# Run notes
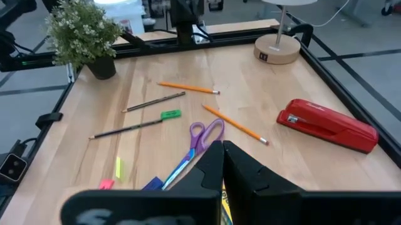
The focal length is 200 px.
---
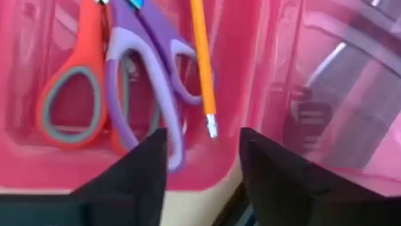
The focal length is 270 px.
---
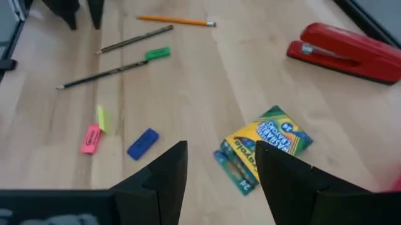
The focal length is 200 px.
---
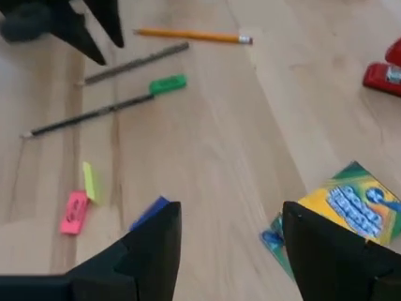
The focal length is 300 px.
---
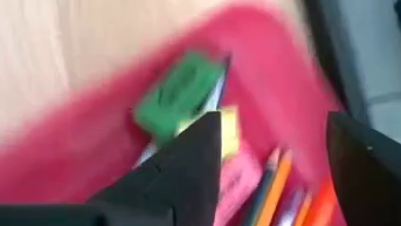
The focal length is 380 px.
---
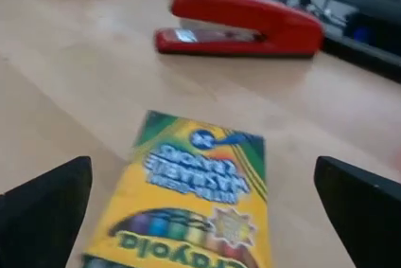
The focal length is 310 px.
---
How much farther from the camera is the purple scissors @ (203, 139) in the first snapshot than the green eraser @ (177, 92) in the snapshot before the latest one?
0.271 m
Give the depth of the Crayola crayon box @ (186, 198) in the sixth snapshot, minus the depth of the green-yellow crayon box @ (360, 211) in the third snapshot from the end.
-0.126 m
